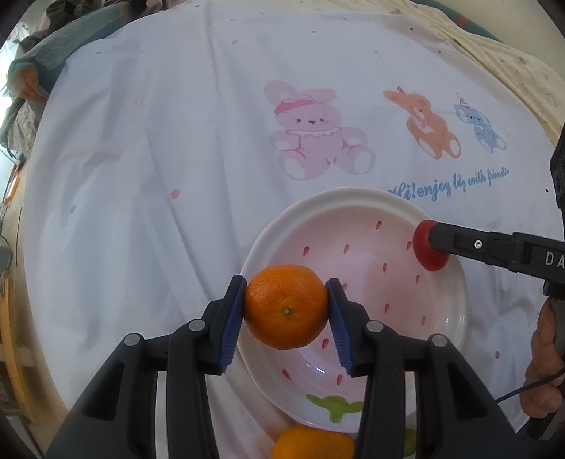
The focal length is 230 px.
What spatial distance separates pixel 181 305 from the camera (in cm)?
14.9

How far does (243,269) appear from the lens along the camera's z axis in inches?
6.05

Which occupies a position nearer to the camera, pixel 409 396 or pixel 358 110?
pixel 409 396

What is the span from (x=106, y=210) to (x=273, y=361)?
0.654ft

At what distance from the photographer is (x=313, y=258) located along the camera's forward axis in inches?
7.21

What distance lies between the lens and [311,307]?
9.9 centimetres

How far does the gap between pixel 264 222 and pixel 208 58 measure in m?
0.279

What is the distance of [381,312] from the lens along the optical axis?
16.9cm

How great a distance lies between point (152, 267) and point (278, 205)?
118 millimetres

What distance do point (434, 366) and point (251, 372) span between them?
0.367ft

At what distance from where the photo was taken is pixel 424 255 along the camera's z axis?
0.445ft

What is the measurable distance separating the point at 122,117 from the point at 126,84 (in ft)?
0.262

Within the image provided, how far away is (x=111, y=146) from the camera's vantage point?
0.195 metres

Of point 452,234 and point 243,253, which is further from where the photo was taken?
point 243,253

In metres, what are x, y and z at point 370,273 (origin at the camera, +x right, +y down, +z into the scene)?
(0.076, 0.038, 0.181)

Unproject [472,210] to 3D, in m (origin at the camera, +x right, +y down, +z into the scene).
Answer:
(0.226, -0.022, 0.197)

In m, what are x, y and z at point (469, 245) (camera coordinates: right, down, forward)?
(0.113, 0.010, 0.101)

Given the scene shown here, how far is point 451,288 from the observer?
157 millimetres

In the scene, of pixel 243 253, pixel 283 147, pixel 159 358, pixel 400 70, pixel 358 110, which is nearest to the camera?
pixel 159 358

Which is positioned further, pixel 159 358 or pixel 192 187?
pixel 192 187

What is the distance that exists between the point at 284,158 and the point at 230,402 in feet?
0.721

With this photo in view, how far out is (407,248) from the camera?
186mm

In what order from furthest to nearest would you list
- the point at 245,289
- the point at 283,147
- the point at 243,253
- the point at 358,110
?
1. the point at 358,110
2. the point at 283,147
3. the point at 243,253
4. the point at 245,289
